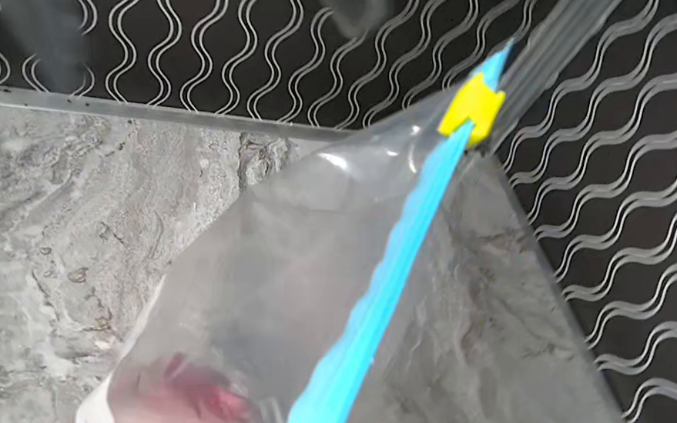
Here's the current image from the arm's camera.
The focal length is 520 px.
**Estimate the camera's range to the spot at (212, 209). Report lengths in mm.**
Approximately 496 millimeters

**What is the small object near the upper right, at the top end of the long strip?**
A yellow zip slider

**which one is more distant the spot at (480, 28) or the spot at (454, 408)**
The spot at (480, 28)

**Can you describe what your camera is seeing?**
A clear plastic zip-top bag with a blue seal and a yellow slider, holding something reddish, is over a grey marbled surface beside dark panels with wavy lines.

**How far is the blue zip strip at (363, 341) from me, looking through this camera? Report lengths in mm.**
Approximately 100 millimeters

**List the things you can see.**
Clear bag, blue zip strip, yellow slider, reddish item, grey marbled surface, dark wavy-patterned panels

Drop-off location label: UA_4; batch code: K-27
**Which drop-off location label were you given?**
UA_4

